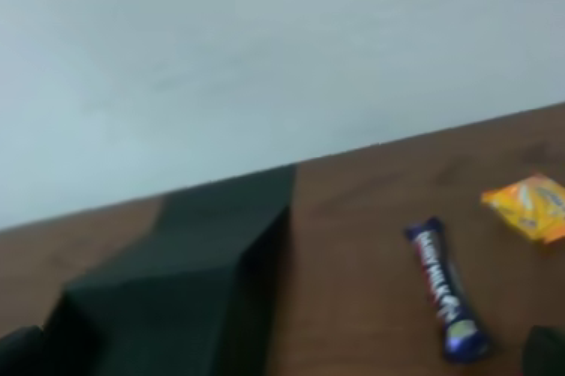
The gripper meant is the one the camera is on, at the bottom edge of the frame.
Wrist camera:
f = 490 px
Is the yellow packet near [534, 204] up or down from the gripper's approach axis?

Down.

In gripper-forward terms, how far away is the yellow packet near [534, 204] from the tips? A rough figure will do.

12 in.

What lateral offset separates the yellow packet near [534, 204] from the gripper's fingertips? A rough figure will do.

9 in right.

